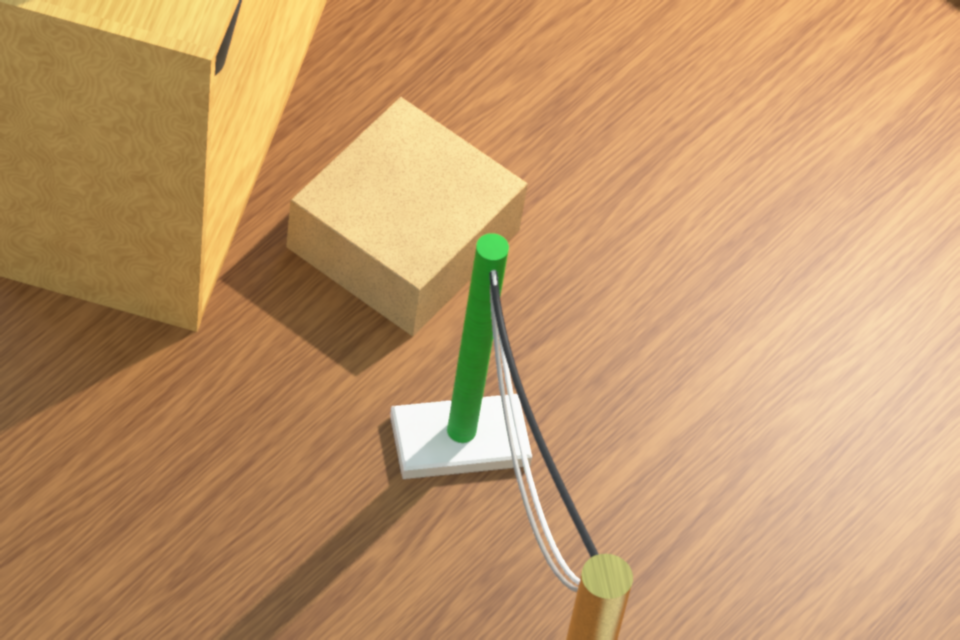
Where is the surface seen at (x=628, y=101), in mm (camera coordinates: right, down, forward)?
(111, -164, 2687)

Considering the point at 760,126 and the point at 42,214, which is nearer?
the point at 42,214

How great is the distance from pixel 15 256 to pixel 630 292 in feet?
1.45

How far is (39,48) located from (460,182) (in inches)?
14.54

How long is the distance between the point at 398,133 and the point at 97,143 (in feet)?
0.90

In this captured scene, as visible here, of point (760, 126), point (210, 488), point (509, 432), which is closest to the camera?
point (509, 432)

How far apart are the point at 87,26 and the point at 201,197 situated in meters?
0.17

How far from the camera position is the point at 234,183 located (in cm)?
259.8

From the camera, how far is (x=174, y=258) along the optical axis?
2.47m

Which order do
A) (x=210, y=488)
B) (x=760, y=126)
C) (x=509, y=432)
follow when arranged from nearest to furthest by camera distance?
(x=509, y=432), (x=210, y=488), (x=760, y=126)

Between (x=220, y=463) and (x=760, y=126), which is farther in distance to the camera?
(x=760, y=126)

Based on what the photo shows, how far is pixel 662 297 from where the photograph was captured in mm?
2589

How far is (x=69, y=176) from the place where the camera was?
242.4cm

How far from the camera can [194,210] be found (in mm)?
2416

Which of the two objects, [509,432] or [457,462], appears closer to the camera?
[509,432]

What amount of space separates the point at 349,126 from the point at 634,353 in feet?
0.92

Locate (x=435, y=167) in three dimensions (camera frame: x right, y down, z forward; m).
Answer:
(-0.032, -0.109, 2.562)

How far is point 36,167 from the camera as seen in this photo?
242.6 centimetres

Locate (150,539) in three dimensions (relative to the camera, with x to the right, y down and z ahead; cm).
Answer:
(-22.4, 14.9, 243.5)

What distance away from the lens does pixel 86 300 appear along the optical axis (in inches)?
99.99

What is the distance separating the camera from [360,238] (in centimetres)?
252.0

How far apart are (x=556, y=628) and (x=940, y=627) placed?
0.27 m

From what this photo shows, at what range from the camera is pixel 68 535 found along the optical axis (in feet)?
7.97
